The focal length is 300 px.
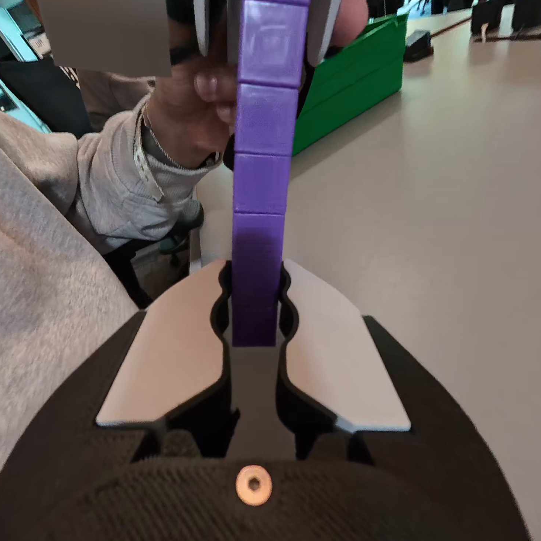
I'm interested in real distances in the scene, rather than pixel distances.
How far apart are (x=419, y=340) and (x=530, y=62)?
19.41 inches

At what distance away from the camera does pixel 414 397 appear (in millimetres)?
72

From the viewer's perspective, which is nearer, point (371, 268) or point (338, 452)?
point (338, 452)

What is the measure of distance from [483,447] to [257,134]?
0.329 feet

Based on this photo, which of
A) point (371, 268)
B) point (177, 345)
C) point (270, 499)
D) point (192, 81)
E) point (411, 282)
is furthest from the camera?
point (371, 268)

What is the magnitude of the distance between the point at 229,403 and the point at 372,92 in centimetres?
56.5

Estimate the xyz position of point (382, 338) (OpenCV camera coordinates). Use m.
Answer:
(0.032, 0.020, 0.088)

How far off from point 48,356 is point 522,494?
279 millimetres

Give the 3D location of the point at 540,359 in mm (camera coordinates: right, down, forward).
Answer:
(138, 47, 159)

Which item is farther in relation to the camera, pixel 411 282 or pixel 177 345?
pixel 411 282

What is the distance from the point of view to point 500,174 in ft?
0.918

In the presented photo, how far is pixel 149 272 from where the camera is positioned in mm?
1805

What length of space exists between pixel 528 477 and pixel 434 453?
11.2 centimetres

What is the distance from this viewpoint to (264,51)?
90 mm

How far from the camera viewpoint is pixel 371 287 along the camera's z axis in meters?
0.231

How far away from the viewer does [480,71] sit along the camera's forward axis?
1.569 ft

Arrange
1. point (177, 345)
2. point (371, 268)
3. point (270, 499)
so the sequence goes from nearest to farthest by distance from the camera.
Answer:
point (270, 499) → point (177, 345) → point (371, 268)

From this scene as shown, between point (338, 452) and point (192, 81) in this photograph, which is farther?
point (192, 81)

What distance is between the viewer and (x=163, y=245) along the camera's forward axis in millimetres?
1797

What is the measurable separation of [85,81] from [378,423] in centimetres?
118.6

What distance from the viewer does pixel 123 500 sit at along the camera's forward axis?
0.046m

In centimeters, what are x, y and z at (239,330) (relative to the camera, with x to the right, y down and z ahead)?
(-1.4, 2.6, 12.5)

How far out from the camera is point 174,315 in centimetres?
9.2
